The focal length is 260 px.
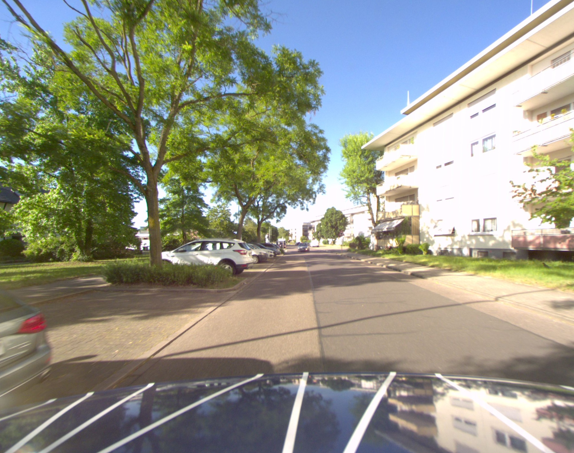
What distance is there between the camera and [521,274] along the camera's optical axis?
849 cm

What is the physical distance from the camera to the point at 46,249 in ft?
76.1

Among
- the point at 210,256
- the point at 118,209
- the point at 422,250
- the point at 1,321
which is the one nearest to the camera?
the point at 1,321

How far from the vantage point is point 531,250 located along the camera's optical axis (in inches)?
510

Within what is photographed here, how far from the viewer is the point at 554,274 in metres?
8.32

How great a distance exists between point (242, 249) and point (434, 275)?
8.56 m

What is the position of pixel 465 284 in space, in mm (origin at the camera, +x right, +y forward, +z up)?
(6314, 8476, -2034)

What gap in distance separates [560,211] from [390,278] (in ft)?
20.1

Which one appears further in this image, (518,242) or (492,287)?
(518,242)

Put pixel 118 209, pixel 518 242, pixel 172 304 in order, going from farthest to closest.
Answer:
pixel 118 209
pixel 518 242
pixel 172 304

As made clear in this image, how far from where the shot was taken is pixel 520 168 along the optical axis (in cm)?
1483

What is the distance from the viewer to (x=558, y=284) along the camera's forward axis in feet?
22.7

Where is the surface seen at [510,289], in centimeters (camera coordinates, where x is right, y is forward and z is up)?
(696, 737, -195)

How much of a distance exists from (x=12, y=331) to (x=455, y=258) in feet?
65.3

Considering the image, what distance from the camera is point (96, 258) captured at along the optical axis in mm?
25303

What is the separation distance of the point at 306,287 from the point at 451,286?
5.11 metres

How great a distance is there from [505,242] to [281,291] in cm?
1584

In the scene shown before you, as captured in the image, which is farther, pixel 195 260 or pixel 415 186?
pixel 415 186

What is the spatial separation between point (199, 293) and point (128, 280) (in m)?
2.43

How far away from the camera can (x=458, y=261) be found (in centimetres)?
1430

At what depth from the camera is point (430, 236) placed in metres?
21.5

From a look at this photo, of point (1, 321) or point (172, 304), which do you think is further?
point (172, 304)

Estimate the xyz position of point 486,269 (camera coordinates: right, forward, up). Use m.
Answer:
(8.63, 10.38, -1.86)
